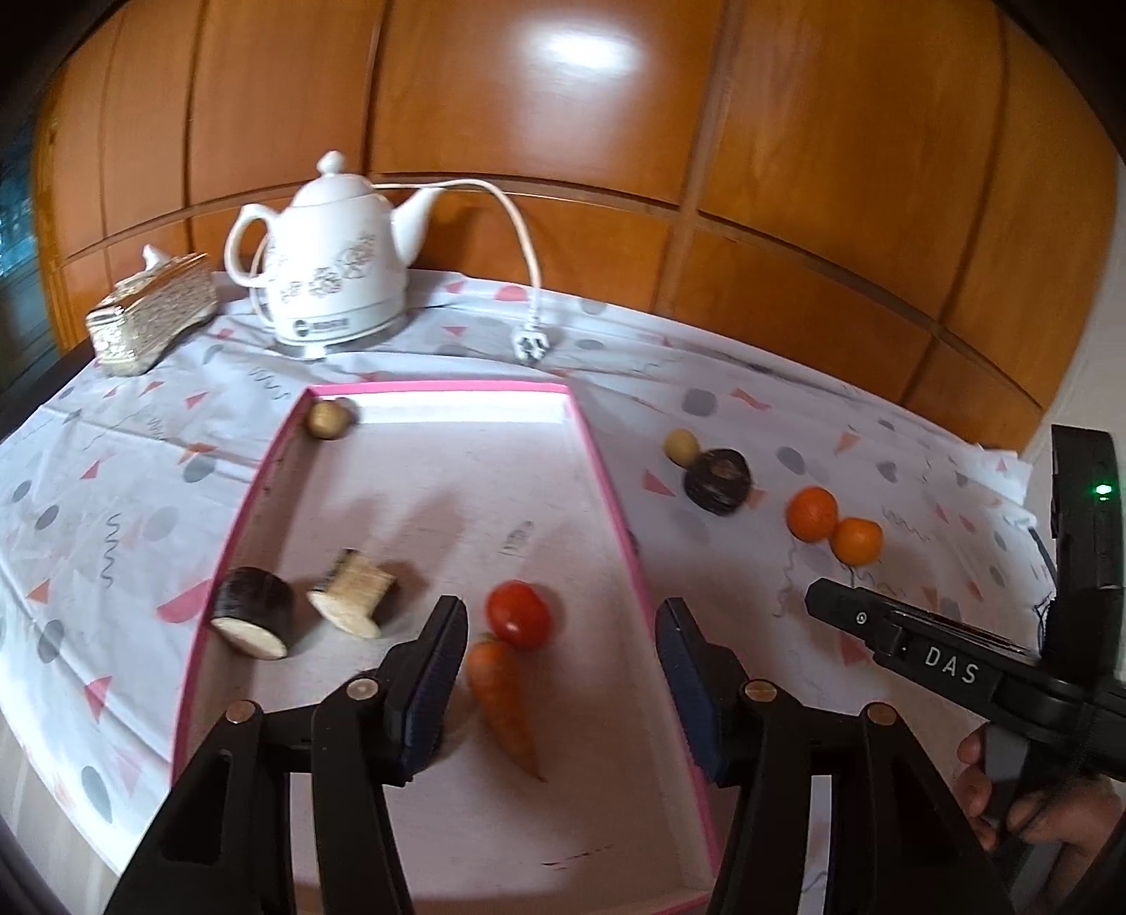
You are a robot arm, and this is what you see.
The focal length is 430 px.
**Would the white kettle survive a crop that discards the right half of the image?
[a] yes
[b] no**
a

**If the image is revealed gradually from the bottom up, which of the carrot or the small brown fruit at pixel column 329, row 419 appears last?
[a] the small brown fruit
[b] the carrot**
a

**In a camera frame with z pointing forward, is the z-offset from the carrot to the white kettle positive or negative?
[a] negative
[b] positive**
b

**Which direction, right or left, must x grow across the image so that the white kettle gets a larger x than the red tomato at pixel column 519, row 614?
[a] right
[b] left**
b

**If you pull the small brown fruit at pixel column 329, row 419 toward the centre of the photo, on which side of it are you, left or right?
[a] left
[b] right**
b

